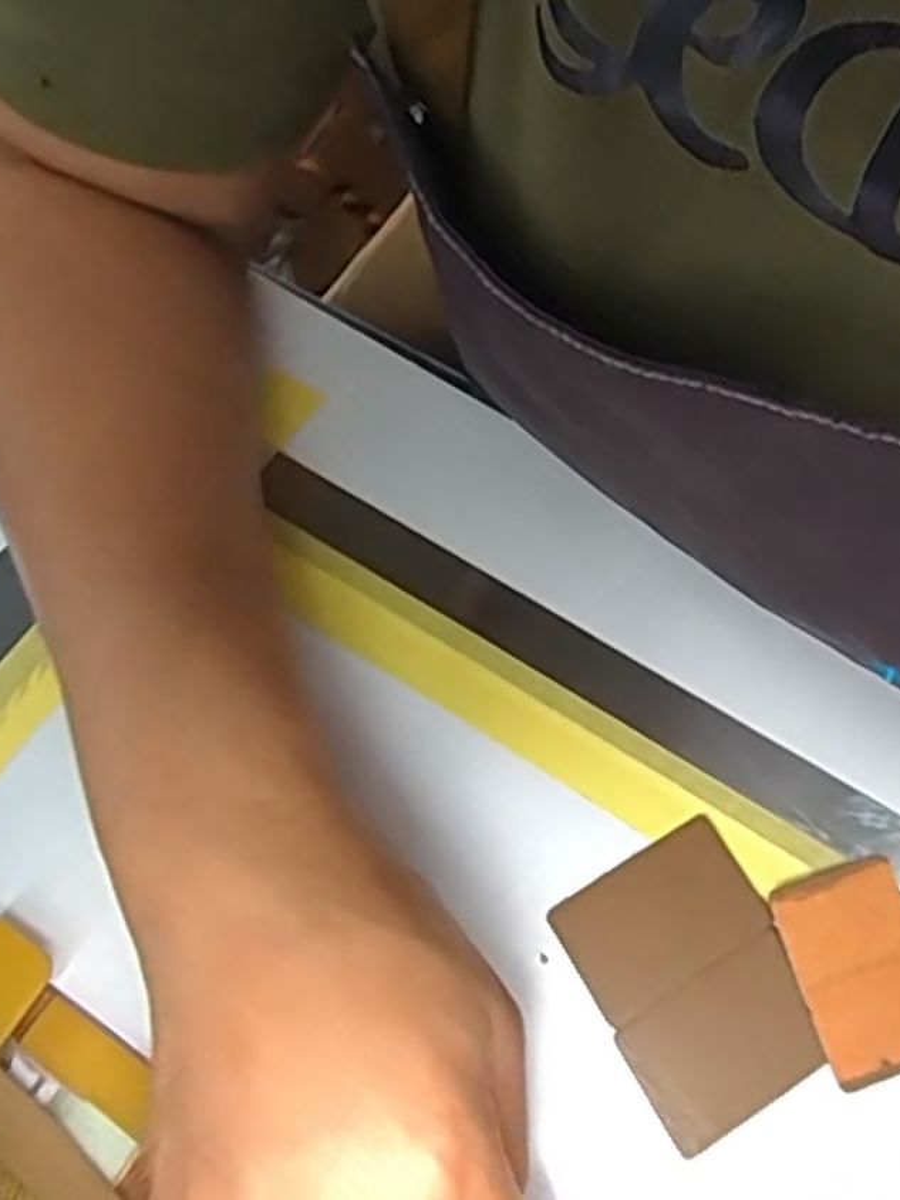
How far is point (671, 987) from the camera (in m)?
0.278
